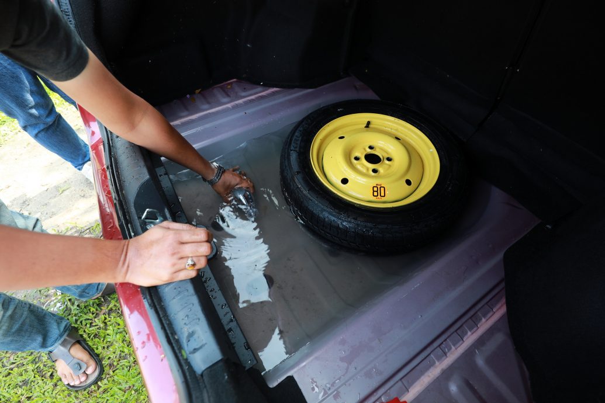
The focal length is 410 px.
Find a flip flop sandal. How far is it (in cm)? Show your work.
Pixel: (76, 362)
Edge pixels: (63, 339), (93, 384)
Span in pixels = sqrt((93 - 63)**2 + (384 - 339)**2) = 54 px
Physical span ~ 18.5 cm
Distance = focal length * physical span / span in pixels = 410 * 18.5 / 54 = 140.5 cm
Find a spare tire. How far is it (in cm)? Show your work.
Pixel: (373, 176)
Edge pixels: (282, 157), (465, 194)
Span in pixels = sqrt((465 - 282)**2 + (194 - 157)**2) = 187 px
Physical span ~ 59.5 cm
Distance = focal length * physical span / span in pixels = 410 * 59.5 / 187 = 130.5 cm
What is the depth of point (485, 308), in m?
1.119
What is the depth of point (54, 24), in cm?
80.1
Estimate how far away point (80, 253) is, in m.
0.798
